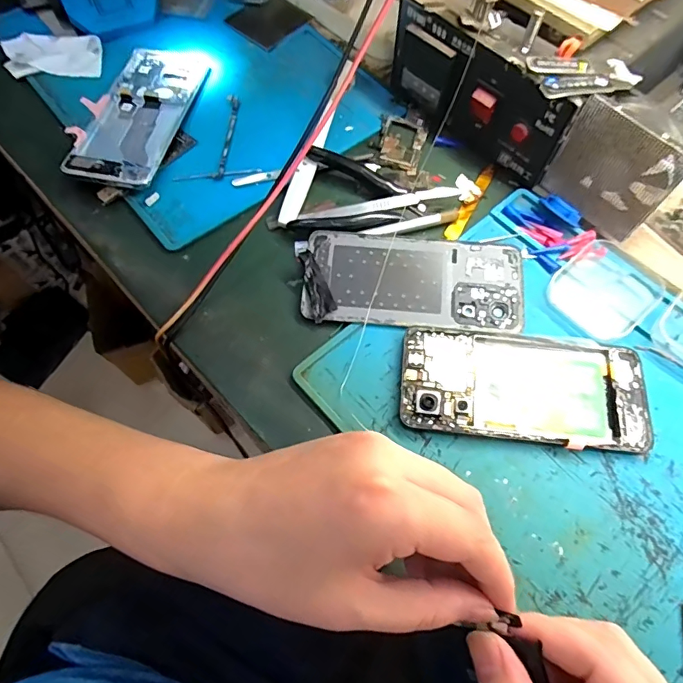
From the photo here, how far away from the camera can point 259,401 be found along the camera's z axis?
1.020ft

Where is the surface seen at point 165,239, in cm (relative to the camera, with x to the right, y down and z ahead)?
(-13.4, -7.8, 36.0)

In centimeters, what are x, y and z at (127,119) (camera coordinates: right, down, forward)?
(-18.4, -19.0, 40.9)

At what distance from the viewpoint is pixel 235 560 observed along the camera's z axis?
0.547ft

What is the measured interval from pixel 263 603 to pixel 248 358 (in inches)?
7.13

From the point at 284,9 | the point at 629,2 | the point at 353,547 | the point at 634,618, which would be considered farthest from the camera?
the point at 284,9

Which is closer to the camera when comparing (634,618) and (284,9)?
(634,618)

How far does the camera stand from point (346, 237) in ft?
1.165

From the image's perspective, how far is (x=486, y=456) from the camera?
293mm

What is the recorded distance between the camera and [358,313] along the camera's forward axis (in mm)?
335

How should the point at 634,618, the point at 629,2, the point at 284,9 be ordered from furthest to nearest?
the point at 284,9
the point at 629,2
the point at 634,618

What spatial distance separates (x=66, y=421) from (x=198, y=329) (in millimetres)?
115

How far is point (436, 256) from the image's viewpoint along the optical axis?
1.148 feet

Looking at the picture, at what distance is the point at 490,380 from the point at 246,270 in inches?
7.66

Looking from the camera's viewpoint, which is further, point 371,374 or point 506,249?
point 506,249

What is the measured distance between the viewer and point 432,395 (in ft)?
0.988

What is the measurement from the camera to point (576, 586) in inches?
10.18

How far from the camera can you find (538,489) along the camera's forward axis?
0.928 feet

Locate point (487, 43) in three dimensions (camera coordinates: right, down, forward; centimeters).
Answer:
(10.3, -21.0, 33.6)

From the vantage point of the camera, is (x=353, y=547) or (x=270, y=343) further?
(x=270, y=343)

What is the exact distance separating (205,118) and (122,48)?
4.94 inches

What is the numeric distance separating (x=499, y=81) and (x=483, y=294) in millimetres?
155

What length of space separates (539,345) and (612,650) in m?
0.192
